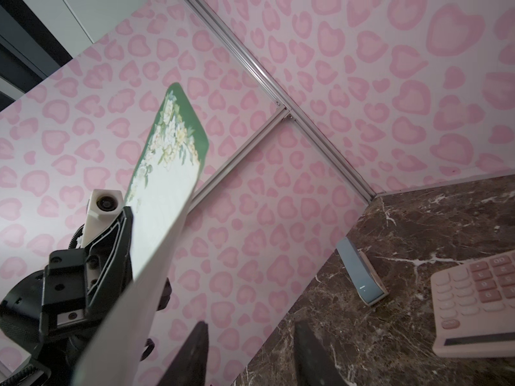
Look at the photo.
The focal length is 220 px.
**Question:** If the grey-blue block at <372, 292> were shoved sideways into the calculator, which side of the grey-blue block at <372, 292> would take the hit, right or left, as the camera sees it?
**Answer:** right

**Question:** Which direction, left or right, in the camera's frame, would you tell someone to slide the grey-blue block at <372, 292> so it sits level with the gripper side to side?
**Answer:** left

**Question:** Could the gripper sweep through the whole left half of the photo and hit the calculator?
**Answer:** no

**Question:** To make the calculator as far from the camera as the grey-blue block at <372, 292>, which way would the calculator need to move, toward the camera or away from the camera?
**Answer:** away from the camera

